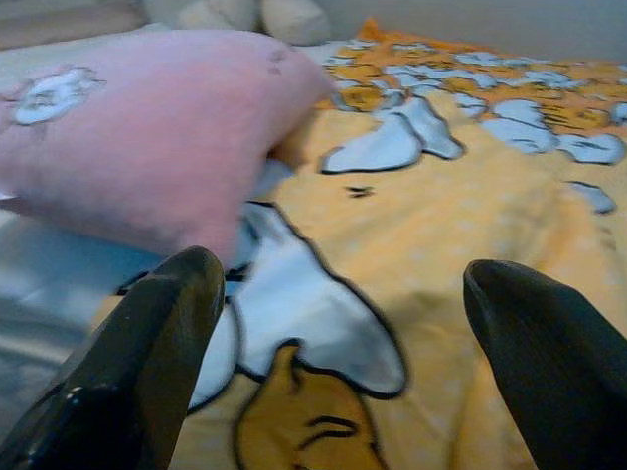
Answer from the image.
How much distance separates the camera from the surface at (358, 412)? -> 9.9 in, roughly.
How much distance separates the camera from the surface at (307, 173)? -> 15.4 in, roughly.
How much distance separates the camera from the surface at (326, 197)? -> 13.9 in, roughly.
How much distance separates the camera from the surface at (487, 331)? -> 3.7 in, roughly.
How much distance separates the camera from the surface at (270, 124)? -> 14.8 in, roughly.
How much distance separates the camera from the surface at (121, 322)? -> 2.6 in, roughly.
